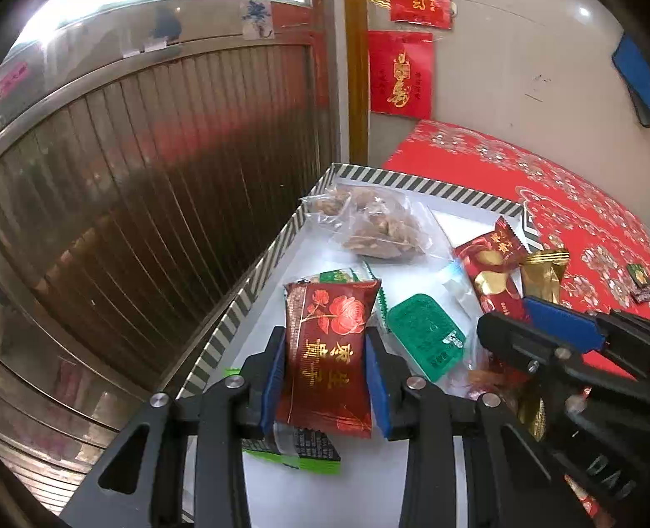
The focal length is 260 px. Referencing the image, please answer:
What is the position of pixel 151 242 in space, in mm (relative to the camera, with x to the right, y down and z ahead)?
(-223, -30, 274)

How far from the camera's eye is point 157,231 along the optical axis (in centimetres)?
27.8

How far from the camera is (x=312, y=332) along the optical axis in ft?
0.354

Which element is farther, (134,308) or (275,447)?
(134,308)

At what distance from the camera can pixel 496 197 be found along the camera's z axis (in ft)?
0.722

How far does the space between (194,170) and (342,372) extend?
325mm

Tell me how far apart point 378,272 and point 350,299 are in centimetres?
9.3

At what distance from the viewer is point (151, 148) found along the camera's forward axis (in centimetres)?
22.9

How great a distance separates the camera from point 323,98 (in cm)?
52.0

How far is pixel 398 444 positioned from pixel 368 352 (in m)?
0.070

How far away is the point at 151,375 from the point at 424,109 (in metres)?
0.834

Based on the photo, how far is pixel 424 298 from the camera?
155 mm

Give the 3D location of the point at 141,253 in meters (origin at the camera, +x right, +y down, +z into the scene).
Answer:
(-0.232, -0.014, 0.263)

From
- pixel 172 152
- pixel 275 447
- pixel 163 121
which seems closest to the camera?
pixel 275 447

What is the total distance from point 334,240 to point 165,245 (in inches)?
9.51

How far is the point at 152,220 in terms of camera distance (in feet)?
0.874

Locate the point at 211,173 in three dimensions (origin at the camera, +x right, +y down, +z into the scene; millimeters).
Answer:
(-165, -134, 332)

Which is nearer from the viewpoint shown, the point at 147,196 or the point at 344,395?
the point at 344,395

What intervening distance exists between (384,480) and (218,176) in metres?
0.402

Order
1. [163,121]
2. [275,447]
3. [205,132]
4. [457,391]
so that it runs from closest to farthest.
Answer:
1. [275,447]
2. [457,391]
3. [163,121]
4. [205,132]

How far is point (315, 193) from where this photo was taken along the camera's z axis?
22.9 cm

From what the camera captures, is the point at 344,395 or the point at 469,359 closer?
the point at 344,395

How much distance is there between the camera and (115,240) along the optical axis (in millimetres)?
223
